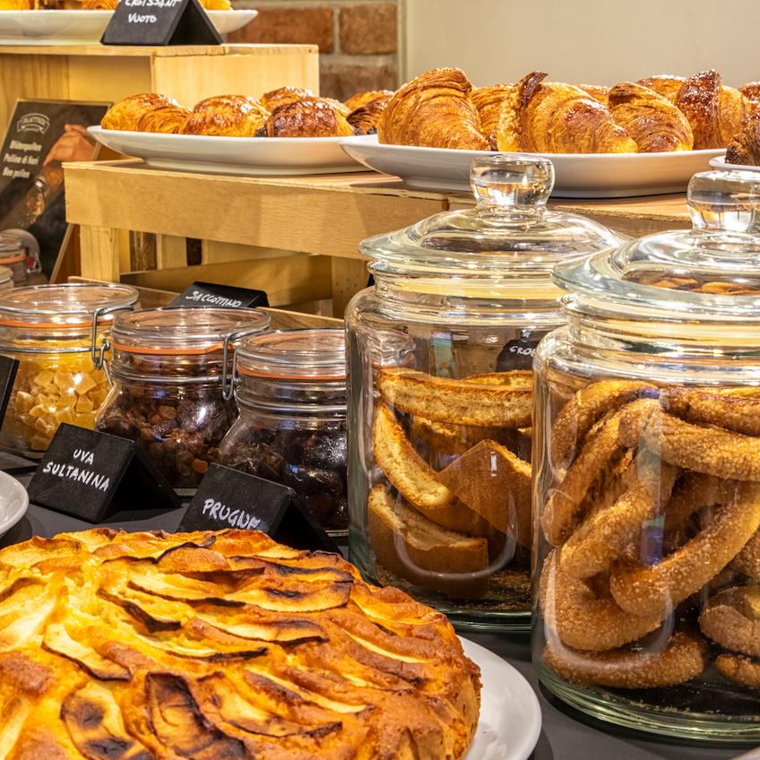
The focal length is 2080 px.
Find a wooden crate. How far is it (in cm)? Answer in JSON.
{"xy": [74, 76], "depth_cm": 201.3}
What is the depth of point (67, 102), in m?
1.991
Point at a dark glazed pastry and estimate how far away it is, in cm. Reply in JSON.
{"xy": [306, 121], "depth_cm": 153.9}
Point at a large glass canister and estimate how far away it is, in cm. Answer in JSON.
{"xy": [730, 477], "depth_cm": 98.0}
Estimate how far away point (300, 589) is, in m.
1.047
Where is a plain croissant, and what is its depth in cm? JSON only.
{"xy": [558, 121], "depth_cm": 134.1}
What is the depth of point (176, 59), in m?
1.878
